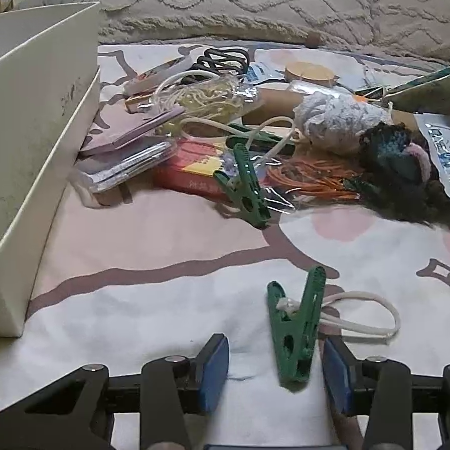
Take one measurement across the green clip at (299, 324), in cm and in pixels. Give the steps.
Real size ≈ 2.2 cm
Edge pixels: (270, 324), (318, 324)
Apparent size = 318 - 270 = 48 px
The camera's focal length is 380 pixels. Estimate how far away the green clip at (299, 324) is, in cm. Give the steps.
Distance = focal length · real size / apparent size = 380 · 2.2 / 48 = 17.4 cm
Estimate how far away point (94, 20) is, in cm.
27.3
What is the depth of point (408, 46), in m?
0.763
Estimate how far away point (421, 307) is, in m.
0.198
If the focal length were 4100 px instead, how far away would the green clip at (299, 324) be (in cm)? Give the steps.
Distance = focal length · real size / apparent size = 4100 · 2.2 / 48 = 187.9 cm
